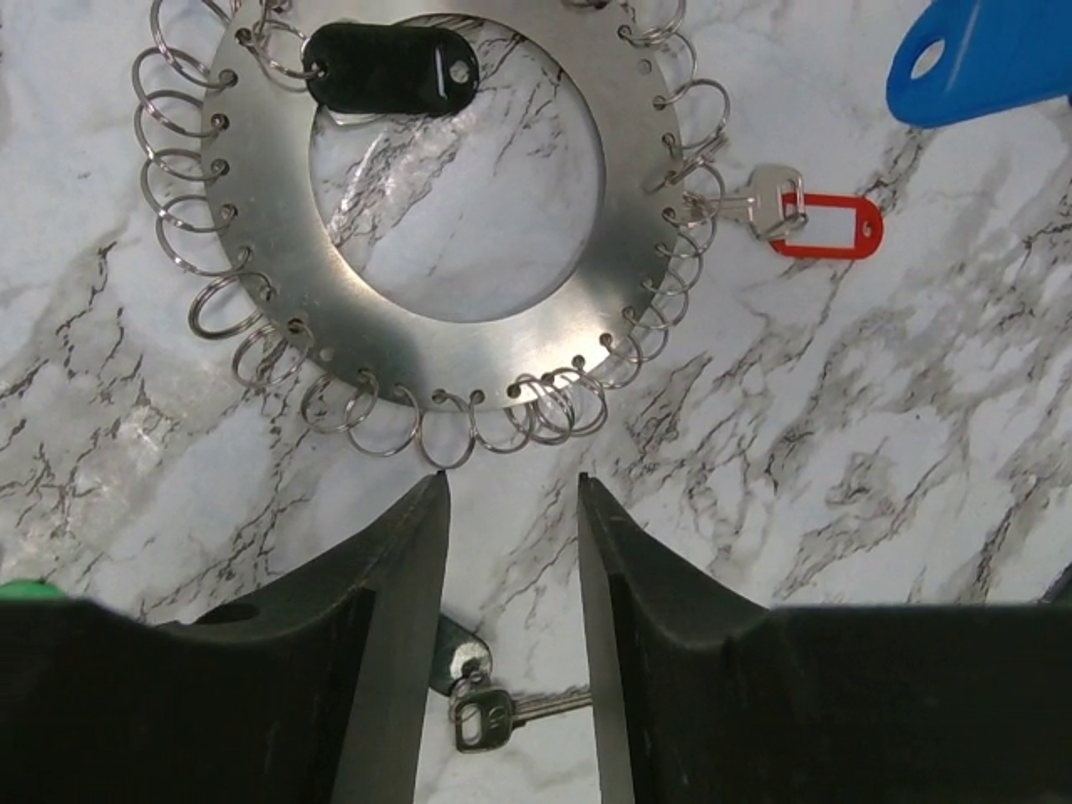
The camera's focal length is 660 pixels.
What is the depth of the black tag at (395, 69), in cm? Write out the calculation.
Actual size ≈ 4.8 cm
Edge pixels: (305, 67), (477, 71)
Size in the image = sqrt((477 - 305)^2 + (71 - 67)^2) = 172 px
Distance from the camera = focal length * actual size / size in the image = 660 * 4.8 / 172 = 18.4 cm
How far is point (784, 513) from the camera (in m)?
0.248
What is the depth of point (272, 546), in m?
0.194
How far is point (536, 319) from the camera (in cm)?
20.5
